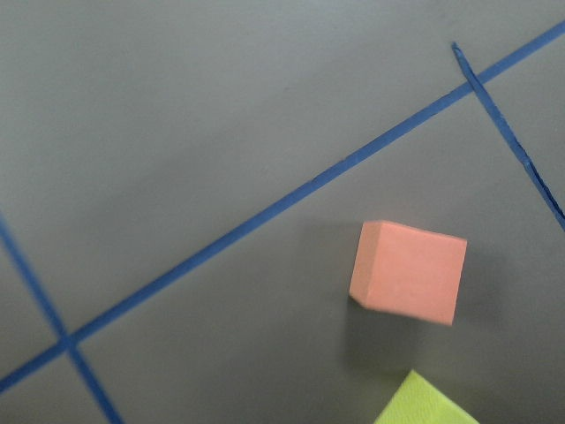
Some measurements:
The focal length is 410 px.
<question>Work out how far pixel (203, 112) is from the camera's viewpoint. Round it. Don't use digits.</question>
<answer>thirteen inches</answer>
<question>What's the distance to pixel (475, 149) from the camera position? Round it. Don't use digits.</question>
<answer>fourteen inches</answer>
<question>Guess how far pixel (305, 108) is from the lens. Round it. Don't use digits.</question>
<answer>fourteen inches</answer>
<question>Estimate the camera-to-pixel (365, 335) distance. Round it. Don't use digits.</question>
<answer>thirteen inches</answer>
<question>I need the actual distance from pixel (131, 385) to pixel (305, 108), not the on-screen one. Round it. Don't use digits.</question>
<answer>ten inches</answer>
